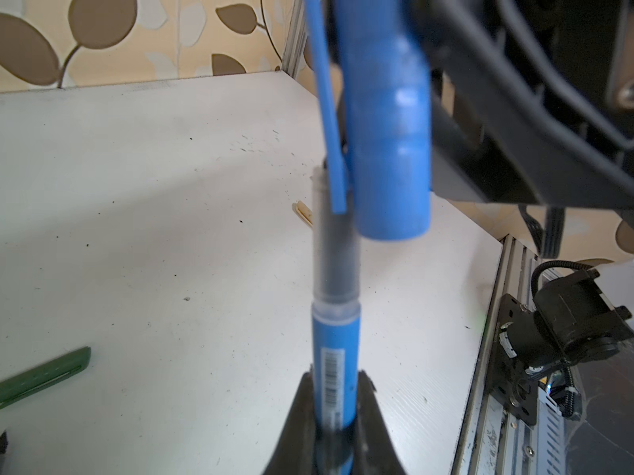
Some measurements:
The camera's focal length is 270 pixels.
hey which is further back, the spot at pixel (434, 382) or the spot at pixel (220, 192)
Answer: spot at pixel (220, 192)
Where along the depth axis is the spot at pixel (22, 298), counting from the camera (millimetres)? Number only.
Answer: 255
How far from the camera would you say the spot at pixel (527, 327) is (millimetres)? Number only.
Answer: 354
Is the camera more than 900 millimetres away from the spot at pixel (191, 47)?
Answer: No
